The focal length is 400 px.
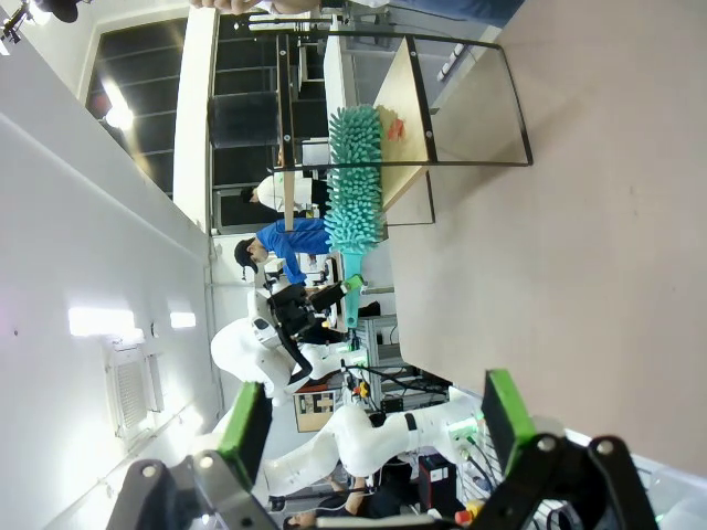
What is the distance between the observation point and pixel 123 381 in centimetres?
265.3

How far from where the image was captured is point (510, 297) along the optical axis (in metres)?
0.60

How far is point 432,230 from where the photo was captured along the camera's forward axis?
0.91 m

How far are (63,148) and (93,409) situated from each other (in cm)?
168.8

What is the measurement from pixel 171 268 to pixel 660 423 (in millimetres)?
4594

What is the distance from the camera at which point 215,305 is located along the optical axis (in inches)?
225.84

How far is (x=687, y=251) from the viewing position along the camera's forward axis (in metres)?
0.27

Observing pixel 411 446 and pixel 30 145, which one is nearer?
pixel 411 446

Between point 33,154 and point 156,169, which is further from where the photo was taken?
point 156,169

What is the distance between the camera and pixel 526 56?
467 millimetres

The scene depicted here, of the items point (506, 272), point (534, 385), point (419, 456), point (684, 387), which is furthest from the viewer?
point (419, 456)

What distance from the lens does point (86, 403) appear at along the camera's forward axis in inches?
80.31

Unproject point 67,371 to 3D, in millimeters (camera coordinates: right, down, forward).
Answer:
(-1720, 591, 1895)

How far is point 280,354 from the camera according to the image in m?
0.74

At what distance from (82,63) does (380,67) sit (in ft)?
17.79

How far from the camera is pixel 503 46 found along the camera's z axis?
1.688 ft

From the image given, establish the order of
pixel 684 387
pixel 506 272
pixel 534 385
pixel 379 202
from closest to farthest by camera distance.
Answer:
pixel 684 387 < pixel 534 385 < pixel 506 272 < pixel 379 202

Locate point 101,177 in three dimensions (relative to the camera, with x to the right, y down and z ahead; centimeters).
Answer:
(-188.8, -71.7, 248.1)

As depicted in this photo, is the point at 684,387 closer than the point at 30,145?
Yes

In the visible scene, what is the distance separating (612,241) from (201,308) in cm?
552.5

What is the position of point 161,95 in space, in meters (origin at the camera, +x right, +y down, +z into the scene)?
(-2.992, -2.767, 5.241)

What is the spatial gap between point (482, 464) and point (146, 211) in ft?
11.83

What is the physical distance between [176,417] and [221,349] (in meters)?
3.55
